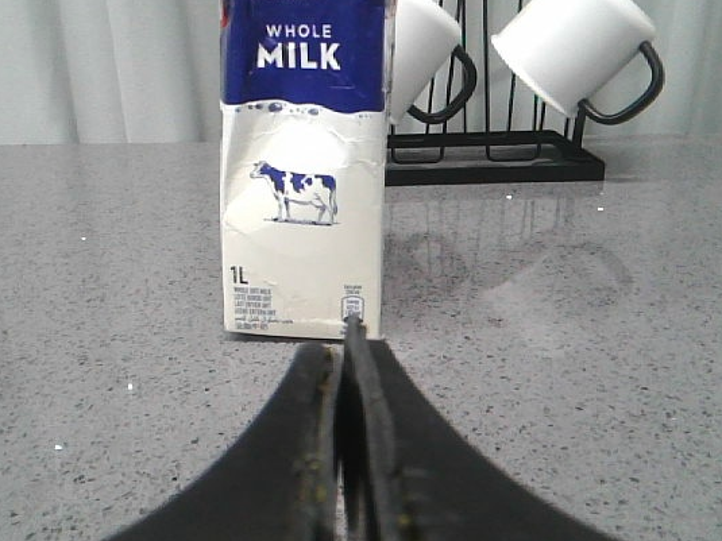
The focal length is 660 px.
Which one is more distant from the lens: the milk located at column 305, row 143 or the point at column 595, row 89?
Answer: the point at column 595, row 89
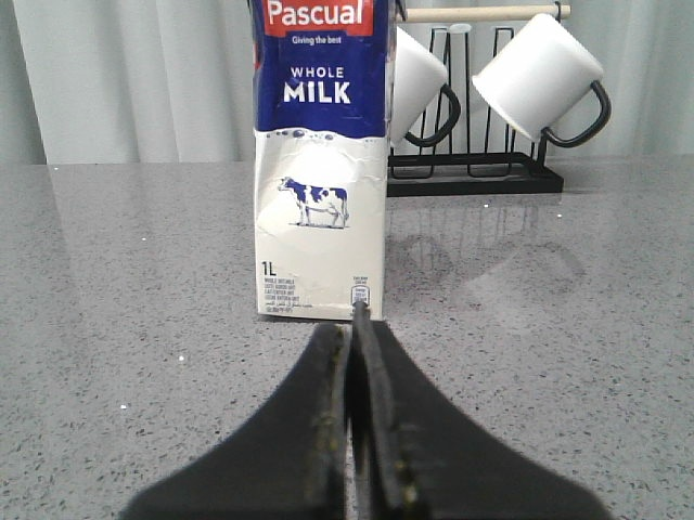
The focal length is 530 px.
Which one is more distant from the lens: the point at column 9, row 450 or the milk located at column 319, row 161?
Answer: the milk located at column 319, row 161
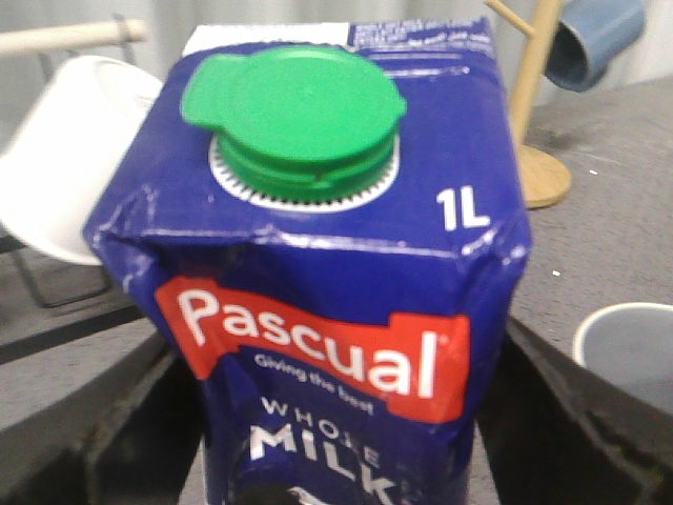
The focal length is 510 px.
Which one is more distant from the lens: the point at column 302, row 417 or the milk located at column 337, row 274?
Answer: the point at column 302, row 417
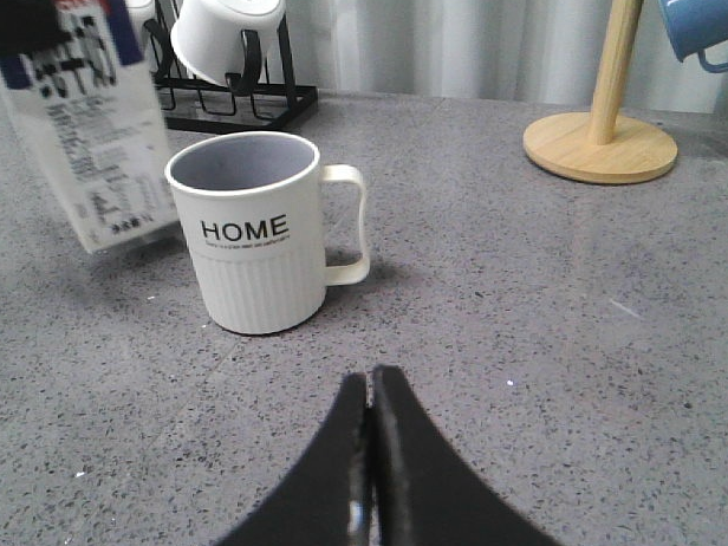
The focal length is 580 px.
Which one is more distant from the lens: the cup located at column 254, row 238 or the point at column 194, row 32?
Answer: the point at column 194, row 32
